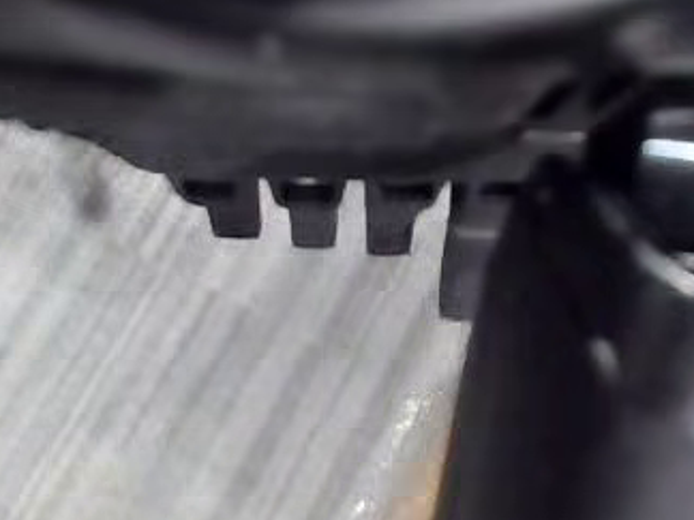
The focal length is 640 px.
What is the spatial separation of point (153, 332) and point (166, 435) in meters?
0.105

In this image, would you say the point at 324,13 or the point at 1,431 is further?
the point at 1,431

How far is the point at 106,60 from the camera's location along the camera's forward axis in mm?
56

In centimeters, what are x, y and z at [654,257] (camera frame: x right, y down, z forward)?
(2.3, 0.0, 4.8)

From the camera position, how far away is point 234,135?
0.219 ft

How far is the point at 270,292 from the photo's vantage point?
655 mm

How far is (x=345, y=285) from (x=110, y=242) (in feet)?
0.789

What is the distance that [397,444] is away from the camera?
71.7 cm

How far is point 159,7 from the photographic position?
52 millimetres

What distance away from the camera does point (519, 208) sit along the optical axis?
67 millimetres

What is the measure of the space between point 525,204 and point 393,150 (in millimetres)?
15

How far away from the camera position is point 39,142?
1.872 feet

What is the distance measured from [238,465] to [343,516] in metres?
0.142

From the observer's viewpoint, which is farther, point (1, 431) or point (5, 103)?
point (1, 431)

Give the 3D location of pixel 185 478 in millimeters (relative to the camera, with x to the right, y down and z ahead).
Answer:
(-164, 223, 640)

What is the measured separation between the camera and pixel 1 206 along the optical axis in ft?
1.844

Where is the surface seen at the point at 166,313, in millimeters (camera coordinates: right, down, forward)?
(-176, 53, 620)

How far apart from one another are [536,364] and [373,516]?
2.325 ft

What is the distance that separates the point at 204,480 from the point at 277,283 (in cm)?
21.6

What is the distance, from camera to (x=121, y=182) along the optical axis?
59.5 centimetres

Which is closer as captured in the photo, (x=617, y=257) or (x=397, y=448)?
(x=617, y=257)
